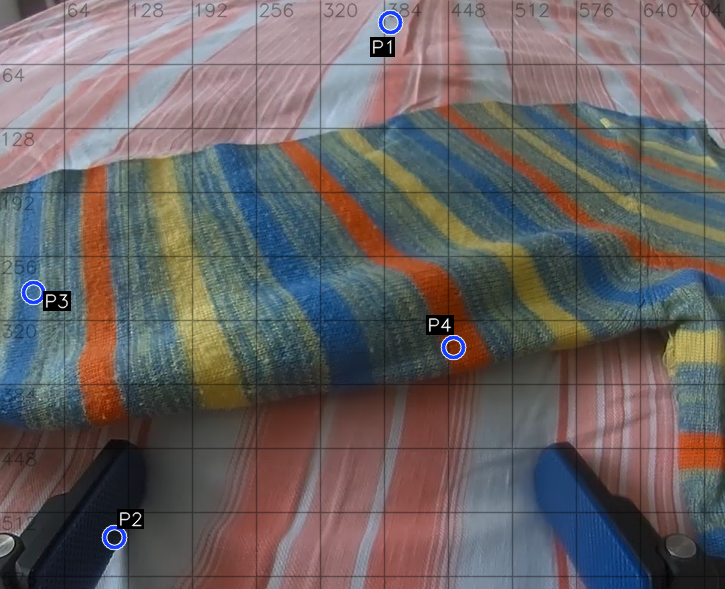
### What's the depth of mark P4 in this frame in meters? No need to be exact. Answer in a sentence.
From the viewpoint of this photo, mark P4 is 0.11 m away.

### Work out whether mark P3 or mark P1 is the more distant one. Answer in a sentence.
Depth comparison of mark P3 and mark P1: the farther is mark P1.

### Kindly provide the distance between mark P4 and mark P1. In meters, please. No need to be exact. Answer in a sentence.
In the real scene, mark P4 and mark P1 are separated by 0.33 m, point to point.

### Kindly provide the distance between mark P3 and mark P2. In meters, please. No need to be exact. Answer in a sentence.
Taking depth into account, mark P3 and mark P2 are 0.09 m apart.

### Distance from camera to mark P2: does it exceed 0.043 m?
yep

